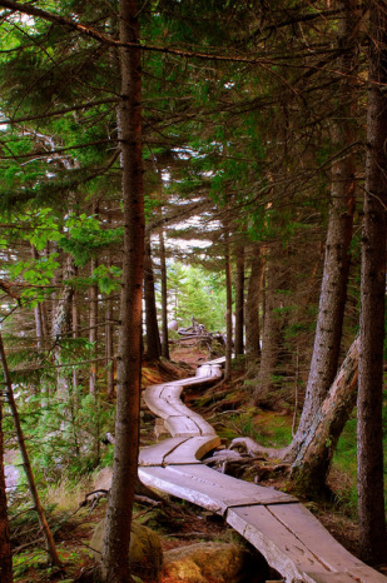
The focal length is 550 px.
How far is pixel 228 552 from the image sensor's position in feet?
22.6

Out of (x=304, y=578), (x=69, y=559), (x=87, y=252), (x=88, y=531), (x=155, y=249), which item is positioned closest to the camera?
(x=304, y=578)

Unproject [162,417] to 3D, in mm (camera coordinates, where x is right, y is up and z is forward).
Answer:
(-862, -3475, 14911)

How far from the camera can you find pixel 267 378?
54.4ft

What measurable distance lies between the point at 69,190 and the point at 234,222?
2.86 metres

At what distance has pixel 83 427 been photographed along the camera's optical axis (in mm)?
11441

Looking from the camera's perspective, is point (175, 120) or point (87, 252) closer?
point (175, 120)

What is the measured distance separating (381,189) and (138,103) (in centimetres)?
284

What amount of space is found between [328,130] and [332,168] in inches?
50.4

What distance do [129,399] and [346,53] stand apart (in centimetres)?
503

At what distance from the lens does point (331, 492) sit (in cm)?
907

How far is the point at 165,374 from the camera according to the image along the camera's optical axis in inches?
900

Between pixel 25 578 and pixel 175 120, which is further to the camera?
pixel 175 120

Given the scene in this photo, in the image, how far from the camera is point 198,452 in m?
11.2

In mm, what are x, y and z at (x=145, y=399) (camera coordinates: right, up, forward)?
(-1510, -3456, 17281)

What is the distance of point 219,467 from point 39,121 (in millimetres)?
6938

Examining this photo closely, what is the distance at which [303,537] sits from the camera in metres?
6.13

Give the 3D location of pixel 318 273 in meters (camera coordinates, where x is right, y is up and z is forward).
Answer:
(3.15, 0.43, 13.91)

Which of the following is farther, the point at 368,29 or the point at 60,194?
the point at 60,194

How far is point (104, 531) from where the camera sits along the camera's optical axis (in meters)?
5.58

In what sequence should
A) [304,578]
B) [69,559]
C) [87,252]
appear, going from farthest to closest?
1. [87,252]
2. [69,559]
3. [304,578]

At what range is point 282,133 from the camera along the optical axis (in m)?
7.65

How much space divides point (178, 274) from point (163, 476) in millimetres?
29209
